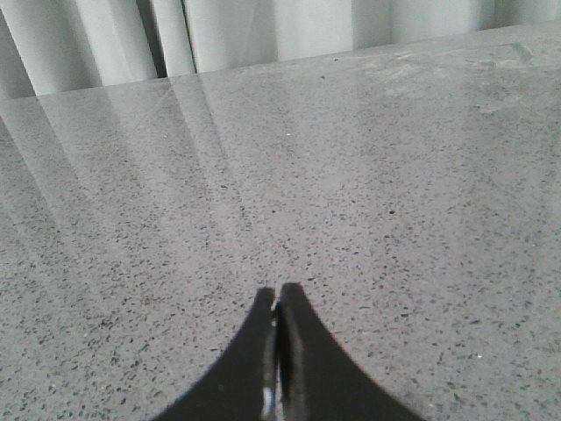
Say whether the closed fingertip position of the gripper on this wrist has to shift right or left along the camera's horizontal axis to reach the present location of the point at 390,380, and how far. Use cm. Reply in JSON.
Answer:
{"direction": "right", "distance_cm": 4.0}

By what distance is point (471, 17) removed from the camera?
592 mm

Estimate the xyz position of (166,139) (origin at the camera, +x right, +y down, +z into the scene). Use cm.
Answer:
(-11.0, -6.1, 42.9)

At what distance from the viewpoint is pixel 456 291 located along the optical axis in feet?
0.65

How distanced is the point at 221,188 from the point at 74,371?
0.16 meters

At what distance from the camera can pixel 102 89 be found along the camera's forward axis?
639 mm

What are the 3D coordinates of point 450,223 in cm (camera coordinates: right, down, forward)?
(9.7, 1.3, 24.2)

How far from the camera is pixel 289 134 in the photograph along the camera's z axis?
389 mm

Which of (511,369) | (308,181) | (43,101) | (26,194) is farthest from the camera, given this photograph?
(43,101)

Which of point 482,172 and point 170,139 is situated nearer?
point 482,172

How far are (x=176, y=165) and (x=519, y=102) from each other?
0.30m

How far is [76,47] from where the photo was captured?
26.05 inches

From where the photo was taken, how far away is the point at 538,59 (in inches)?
17.90

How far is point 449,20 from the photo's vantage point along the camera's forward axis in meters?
0.60

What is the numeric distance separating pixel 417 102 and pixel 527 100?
8.9cm

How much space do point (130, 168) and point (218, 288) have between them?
197 mm

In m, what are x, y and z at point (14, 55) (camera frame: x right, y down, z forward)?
(-0.410, -0.225, 0.678)

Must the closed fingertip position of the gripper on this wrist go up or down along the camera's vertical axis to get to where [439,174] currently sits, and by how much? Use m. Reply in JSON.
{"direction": "up", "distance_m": 0.049}

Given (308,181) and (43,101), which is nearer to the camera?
(308,181)

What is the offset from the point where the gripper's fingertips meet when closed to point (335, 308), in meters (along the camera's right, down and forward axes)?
(0.024, 0.018, 0.085)

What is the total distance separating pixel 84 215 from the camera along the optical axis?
0.32 meters

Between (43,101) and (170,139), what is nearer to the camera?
(170,139)

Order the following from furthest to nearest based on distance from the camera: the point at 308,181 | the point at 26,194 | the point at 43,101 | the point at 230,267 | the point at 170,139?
1. the point at 43,101
2. the point at 170,139
3. the point at 26,194
4. the point at 308,181
5. the point at 230,267

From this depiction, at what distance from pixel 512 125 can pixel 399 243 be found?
0.17 m

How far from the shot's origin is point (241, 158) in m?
0.36

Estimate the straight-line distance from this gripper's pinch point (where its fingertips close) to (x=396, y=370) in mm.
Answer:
76

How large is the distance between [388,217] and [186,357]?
137mm
